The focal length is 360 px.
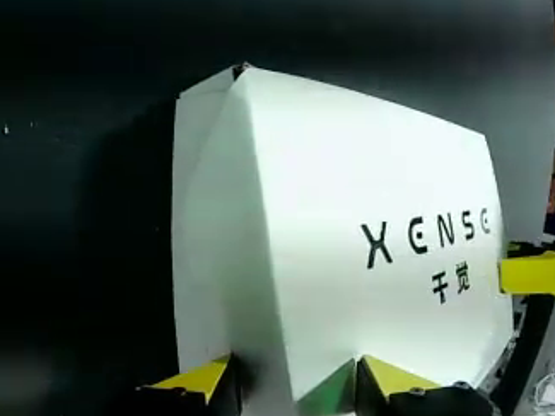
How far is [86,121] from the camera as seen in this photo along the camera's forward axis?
113mm

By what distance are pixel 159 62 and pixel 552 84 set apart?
26.38 inches

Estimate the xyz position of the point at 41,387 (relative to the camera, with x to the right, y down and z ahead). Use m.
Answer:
(-0.098, 0.071, 0.111)

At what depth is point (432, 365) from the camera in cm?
13.6

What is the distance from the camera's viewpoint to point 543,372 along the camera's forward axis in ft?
4.227

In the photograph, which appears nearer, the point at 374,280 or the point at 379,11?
the point at 374,280

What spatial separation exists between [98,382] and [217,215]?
95 millimetres

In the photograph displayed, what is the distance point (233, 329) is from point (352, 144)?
70 mm

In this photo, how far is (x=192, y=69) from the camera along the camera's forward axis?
0.437 ft

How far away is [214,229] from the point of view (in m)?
0.107

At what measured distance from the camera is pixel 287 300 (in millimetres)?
92

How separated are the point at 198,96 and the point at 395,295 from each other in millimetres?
95

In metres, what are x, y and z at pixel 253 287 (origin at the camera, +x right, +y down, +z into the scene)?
(-0.007, 0.022, 0.097)

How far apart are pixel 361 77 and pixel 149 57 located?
0.382 ft

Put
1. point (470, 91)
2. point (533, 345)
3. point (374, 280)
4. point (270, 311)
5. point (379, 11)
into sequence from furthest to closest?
point (533, 345)
point (470, 91)
point (379, 11)
point (374, 280)
point (270, 311)

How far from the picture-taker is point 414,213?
0.430ft

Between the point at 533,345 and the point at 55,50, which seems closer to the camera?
the point at 55,50

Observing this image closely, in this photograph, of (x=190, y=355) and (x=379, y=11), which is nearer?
(x=190, y=355)

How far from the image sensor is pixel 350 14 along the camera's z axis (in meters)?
0.177

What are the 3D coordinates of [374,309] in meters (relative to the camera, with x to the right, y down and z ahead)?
(0.032, 0.033, 0.113)

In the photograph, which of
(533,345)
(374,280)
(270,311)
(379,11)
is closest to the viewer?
(270,311)

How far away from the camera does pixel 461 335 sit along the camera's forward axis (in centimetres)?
15.6
